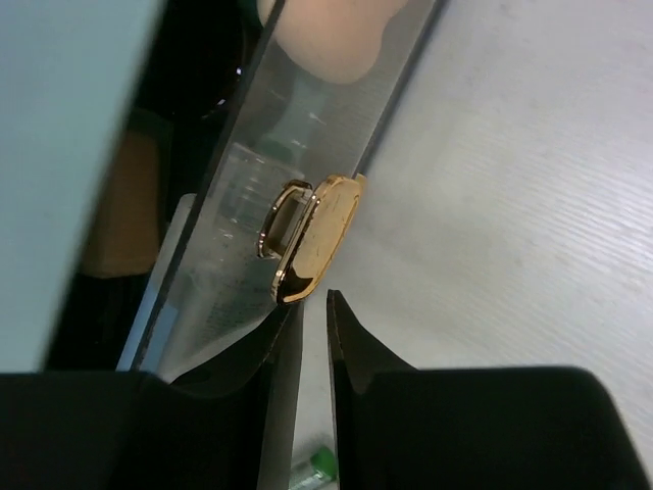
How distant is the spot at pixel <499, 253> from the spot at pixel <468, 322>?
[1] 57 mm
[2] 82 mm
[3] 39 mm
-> 3
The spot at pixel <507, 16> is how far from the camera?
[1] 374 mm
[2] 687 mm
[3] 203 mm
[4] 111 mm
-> 3
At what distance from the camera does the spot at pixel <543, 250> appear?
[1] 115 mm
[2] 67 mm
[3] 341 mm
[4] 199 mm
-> 4
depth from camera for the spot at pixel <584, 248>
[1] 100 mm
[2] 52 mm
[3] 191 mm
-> 3
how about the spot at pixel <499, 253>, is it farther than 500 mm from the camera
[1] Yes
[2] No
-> 2
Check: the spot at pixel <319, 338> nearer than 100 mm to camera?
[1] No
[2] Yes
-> 1
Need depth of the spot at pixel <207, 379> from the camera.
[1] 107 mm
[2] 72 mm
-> 2
